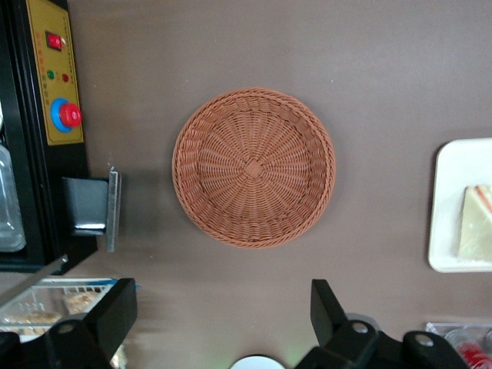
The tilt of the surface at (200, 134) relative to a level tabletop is 54 degrees.
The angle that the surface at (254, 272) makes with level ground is 0 degrees.
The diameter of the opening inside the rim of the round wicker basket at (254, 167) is 10.8 in.
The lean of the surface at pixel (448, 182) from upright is 89 degrees.
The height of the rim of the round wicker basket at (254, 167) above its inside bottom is 1.7 in.
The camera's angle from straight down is 14 degrees.
